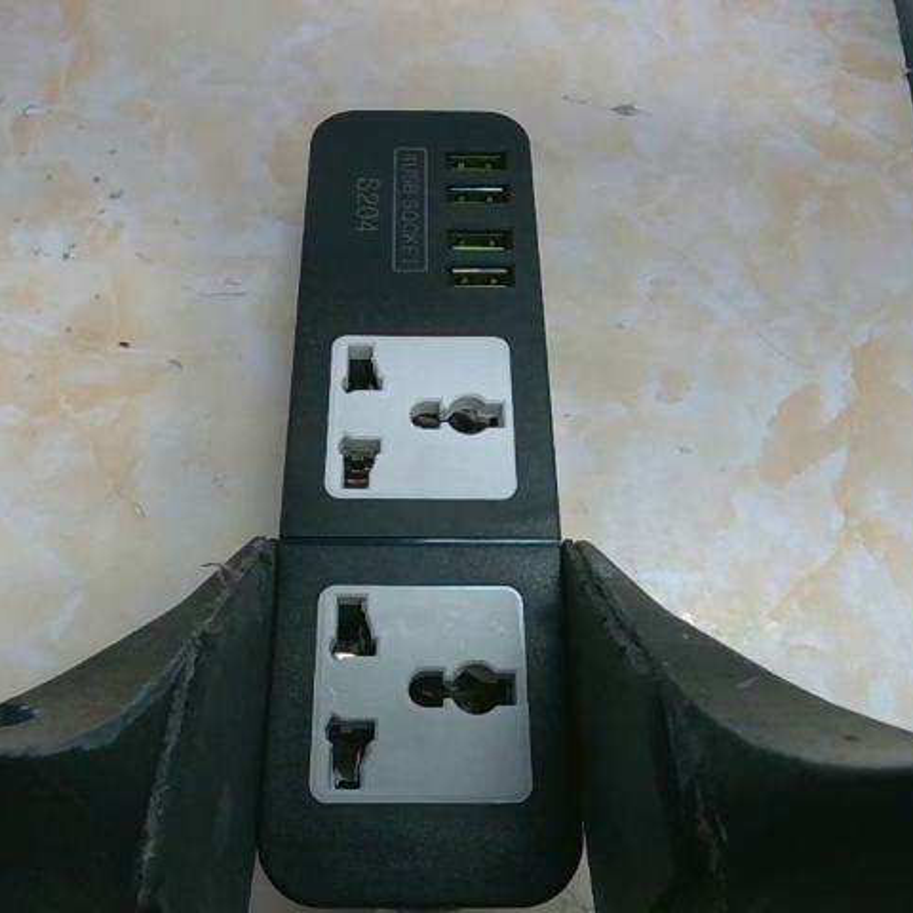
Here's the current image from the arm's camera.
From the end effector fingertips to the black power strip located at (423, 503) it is 1.3 cm.
